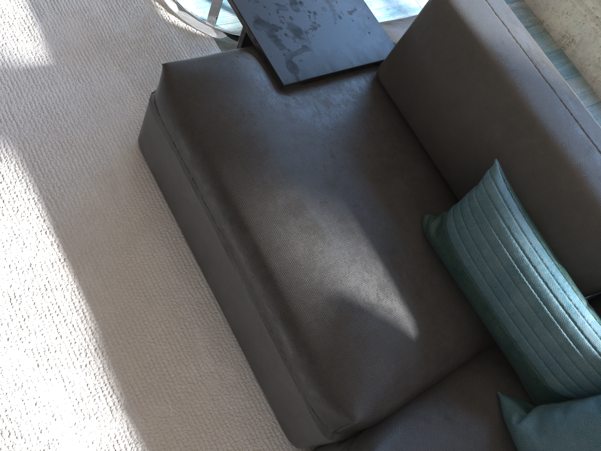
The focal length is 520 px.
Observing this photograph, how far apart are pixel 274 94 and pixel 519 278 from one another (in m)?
0.72

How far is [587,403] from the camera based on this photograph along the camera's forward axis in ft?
3.40

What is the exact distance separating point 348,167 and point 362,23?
20.0 inches

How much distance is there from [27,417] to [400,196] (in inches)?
39.7

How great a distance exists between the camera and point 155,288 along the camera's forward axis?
139 centimetres

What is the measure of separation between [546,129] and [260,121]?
2.12ft

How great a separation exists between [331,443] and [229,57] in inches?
39.1

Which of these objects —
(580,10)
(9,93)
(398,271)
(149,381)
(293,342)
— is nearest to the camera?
(293,342)

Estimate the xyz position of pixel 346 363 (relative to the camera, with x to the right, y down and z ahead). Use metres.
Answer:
(0.10, 0.29, 1.10)

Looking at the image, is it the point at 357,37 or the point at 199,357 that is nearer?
the point at 199,357

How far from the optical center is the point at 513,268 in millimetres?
1105

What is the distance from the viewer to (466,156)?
1.27 meters

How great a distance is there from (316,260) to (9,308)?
75cm

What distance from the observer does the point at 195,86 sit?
126 centimetres

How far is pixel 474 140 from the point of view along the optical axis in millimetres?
1241

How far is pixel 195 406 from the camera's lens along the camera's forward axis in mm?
1295

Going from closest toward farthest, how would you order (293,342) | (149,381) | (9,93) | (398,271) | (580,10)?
(293,342), (398,271), (149,381), (9,93), (580,10)

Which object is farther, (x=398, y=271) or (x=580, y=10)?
(x=580, y=10)

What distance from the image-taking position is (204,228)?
1322 millimetres

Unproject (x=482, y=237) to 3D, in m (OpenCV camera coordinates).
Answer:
(0.40, 0.03, 1.14)

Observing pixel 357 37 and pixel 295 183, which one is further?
pixel 357 37

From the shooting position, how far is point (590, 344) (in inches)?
41.6

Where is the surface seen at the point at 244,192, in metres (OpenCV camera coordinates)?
(-0.13, -0.08, 1.19)
